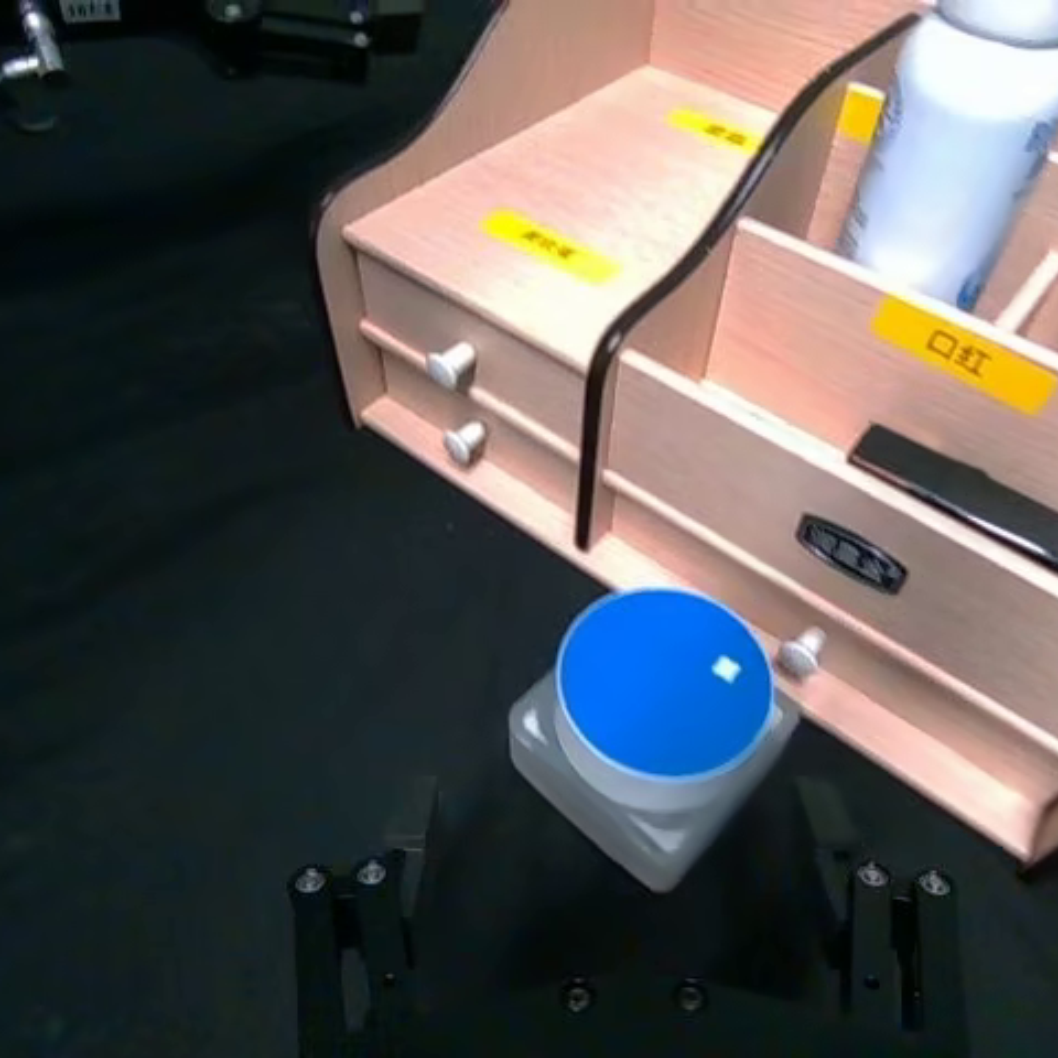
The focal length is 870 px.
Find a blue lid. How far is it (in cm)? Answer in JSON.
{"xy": [664, 682], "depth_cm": 21.1}
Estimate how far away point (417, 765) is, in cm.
25.0
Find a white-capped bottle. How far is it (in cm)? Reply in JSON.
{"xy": [988, 78], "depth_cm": 19.8}
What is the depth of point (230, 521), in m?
0.30
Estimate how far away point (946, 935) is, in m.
0.13
